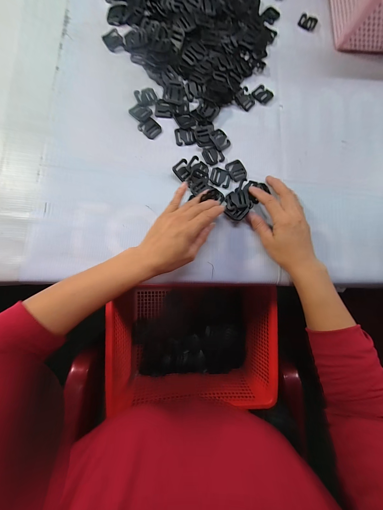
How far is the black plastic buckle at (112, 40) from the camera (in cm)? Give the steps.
Edge pixels: (109, 31), (123, 50)
Actual size: about 4.2 cm
Size in pixels = sqrt((123 - 109)^2 + (50 - 31)^2) = 24 px
Focal length: about 200 px
Depth = focal length * actual size / size in pixels = 200 * 4.2 / 24 = 35.0 cm
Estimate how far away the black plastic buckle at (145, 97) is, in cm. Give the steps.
Edge pixels: (134, 97), (157, 97)
Actual size: about 3.9 cm
Size in pixels = 157 - 134 = 23 px
Depth = focal length * actual size / size in pixels = 200 * 3.9 / 23 = 33.9 cm
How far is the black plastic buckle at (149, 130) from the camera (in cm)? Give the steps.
Edge pixels: (141, 122), (156, 137)
Actual size: about 3.7 cm
Size in pixels = sqrt((156 - 141)^2 + (137 - 122)^2) = 21 px
Depth = focal length * actual size / size in pixels = 200 * 3.7 / 21 = 35.2 cm
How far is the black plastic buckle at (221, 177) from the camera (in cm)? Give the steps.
Edge pixels: (210, 174), (230, 180)
Actual size: about 3.5 cm
Size in pixels = sqrt((230 - 210)^2 + (180 - 174)^2) = 21 px
Depth = focal length * actual size / size in pixels = 200 * 3.5 / 21 = 33.3 cm
